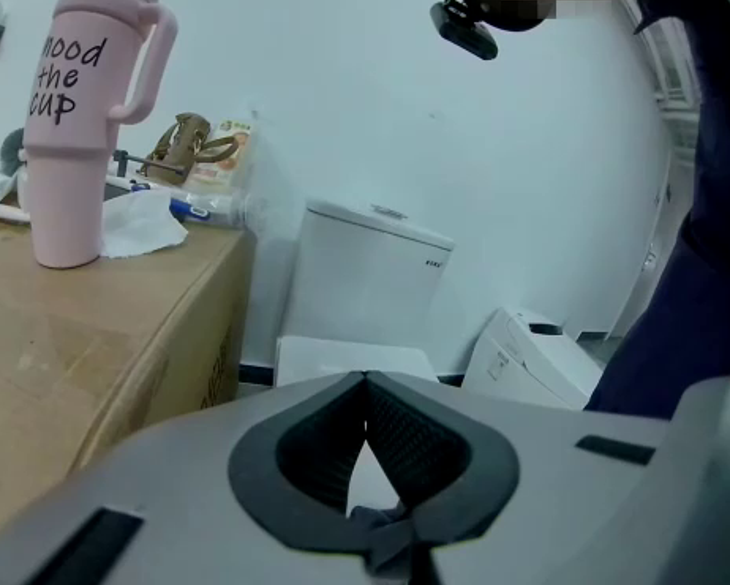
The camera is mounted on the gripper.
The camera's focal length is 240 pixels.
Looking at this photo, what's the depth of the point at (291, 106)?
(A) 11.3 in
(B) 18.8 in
B
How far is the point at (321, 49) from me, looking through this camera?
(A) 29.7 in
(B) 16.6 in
B
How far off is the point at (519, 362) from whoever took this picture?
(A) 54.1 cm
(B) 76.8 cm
B
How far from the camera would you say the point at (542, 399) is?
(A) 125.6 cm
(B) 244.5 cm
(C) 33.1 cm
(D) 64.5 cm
D
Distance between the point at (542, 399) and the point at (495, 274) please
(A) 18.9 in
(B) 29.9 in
A
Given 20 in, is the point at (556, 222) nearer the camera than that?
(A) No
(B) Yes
A
